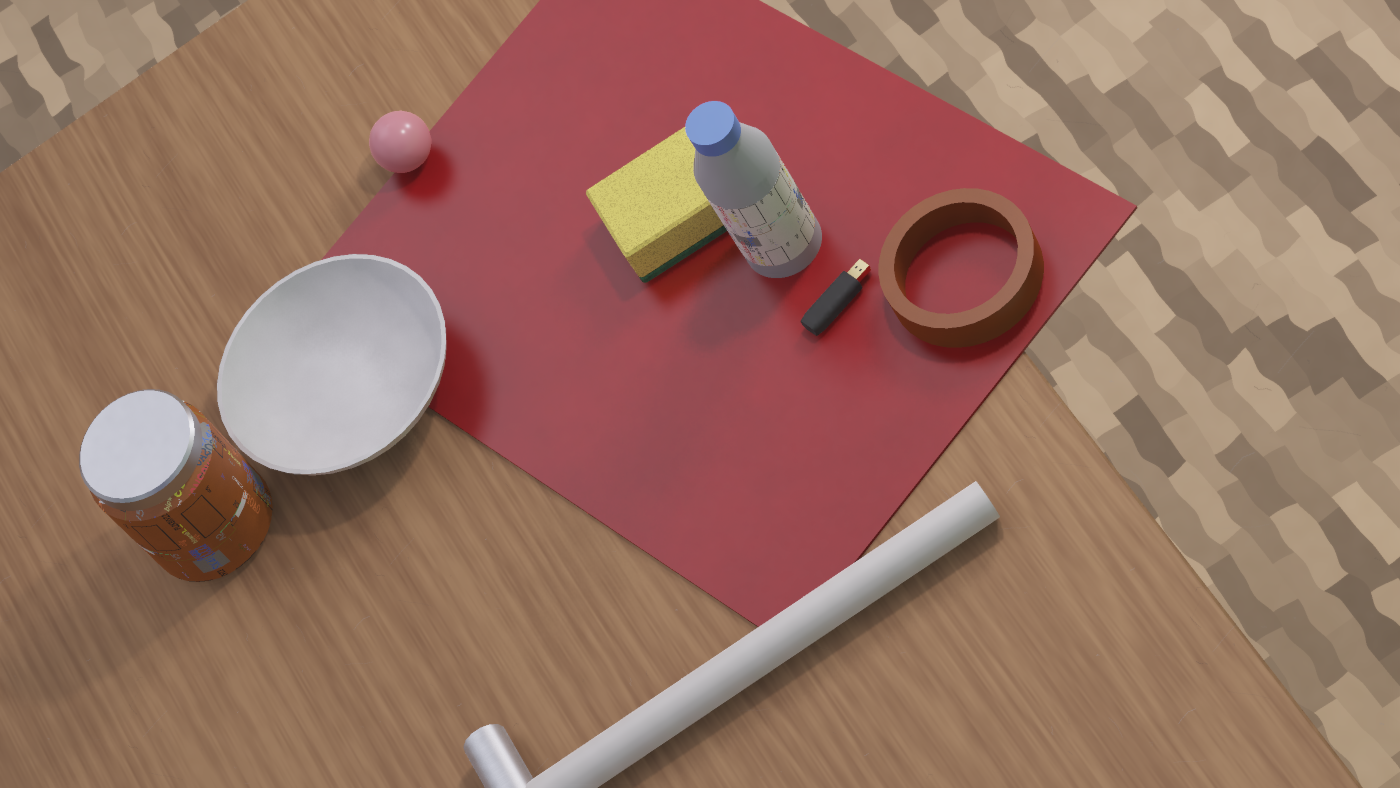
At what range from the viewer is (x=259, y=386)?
236.5cm

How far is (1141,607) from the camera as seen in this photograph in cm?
211.0

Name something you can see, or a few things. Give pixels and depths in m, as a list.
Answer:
- ball [400, 141]: 2.393 m
- sponge [657, 207]: 2.302 m

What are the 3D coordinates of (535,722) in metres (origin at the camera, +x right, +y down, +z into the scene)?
(-0.096, 0.192, 2.204)

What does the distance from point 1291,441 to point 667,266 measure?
0.80m

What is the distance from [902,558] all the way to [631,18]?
0.46 m

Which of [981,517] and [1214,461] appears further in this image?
[1214,461]

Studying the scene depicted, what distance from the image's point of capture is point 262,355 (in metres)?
2.37

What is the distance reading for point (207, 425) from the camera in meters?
2.27

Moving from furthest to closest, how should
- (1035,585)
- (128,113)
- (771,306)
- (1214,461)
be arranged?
(1214,461), (128,113), (771,306), (1035,585)

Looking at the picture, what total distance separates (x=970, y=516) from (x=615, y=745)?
24.1 cm

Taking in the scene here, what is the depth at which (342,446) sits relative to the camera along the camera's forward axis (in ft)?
7.66

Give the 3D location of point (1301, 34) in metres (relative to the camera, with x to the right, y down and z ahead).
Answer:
(0.498, -0.297, 3.114)

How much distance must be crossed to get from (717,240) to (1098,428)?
29.84 inches

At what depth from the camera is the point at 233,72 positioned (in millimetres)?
2517

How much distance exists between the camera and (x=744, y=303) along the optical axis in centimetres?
229.1

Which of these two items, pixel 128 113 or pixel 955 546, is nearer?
pixel 955 546

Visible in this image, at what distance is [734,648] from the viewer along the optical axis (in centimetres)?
215.5
